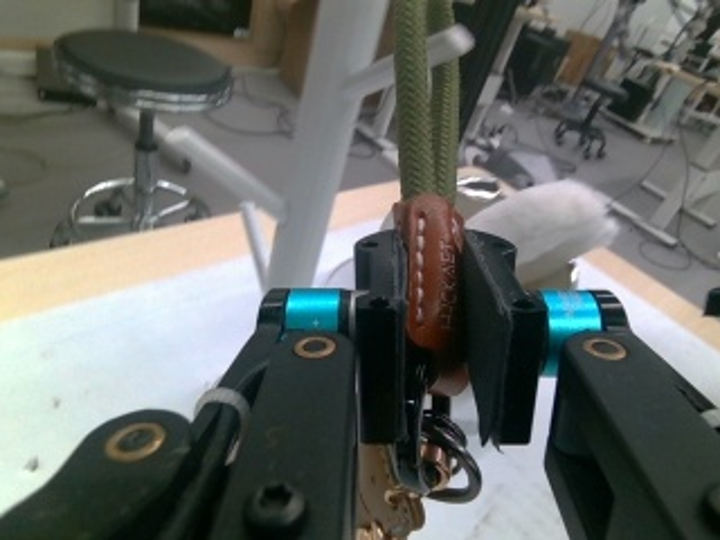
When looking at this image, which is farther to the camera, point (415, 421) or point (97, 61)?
point (97, 61)

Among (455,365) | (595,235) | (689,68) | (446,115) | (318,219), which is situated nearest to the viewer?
(455,365)

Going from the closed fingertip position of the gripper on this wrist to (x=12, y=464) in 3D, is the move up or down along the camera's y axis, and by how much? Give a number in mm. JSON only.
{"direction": "down", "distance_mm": 78}

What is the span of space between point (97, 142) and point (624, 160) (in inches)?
123.85

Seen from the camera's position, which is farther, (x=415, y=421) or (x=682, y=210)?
(x=682, y=210)

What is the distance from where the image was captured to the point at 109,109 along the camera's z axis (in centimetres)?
185.0

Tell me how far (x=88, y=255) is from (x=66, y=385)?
0.113 m

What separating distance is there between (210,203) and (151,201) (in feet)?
1.012

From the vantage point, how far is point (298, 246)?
19.1cm

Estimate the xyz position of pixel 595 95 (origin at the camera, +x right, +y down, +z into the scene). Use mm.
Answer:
(1713, -1270, 3447)

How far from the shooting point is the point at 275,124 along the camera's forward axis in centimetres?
214.8

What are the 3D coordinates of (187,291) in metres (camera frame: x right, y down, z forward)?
(-0.114, 0.014, 0.332)

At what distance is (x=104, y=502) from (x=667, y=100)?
14.682 feet

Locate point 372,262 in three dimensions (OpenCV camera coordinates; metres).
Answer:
(0.003, -0.002, 0.098)

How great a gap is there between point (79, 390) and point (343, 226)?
0.257 m

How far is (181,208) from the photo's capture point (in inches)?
54.94

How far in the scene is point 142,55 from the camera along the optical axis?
967mm

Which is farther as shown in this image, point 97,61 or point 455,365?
point 97,61

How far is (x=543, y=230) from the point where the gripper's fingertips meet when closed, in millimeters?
150

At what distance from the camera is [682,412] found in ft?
0.190

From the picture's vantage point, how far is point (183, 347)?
0.295 metres

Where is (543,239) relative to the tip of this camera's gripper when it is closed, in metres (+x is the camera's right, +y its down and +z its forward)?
(0.077, -0.023, 0.129)

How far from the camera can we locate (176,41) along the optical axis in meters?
1.082

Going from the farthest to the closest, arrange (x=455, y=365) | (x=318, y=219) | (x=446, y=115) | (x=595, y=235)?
(x=595, y=235), (x=318, y=219), (x=446, y=115), (x=455, y=365)

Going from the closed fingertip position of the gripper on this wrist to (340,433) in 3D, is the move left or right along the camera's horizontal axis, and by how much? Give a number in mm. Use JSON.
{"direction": "left", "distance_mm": 18}

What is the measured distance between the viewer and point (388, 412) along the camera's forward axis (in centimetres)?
8.4

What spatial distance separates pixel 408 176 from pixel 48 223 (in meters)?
1.432
